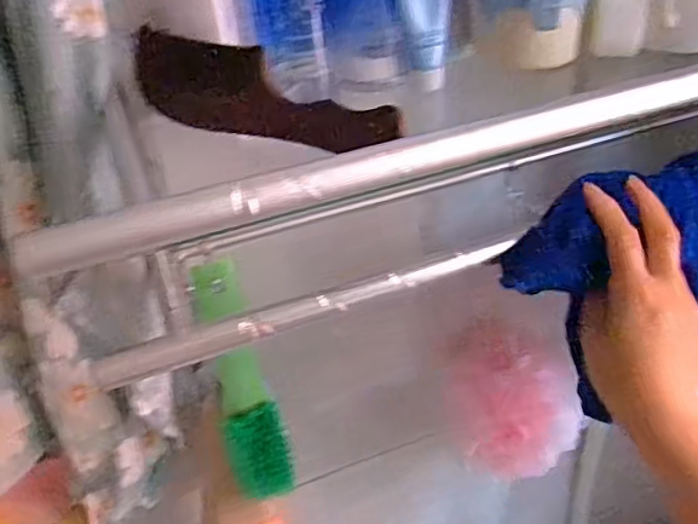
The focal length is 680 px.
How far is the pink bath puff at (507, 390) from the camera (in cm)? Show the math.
Opposite edges: (507, 323), (508, 479)
Real size ≈ 13.3 cm
Apparent size = sqrt((508 - 507)^2 + (479 - 323)^2) = 156 px
Distance = focal length * real size / apparent size = 680 * 13.3 / 156 = 58.0 cm
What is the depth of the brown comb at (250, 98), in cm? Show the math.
Opposite edges: (134, 70), (403, 121)
Real size ≈ 15.1 cm
Apparent size = sqrt((403 - 134)^2 + (121 - 70)^2) = 274 px
Distance = focal length * real size / apparent size = 680 * 15.1 / 274 = 37.5 cm
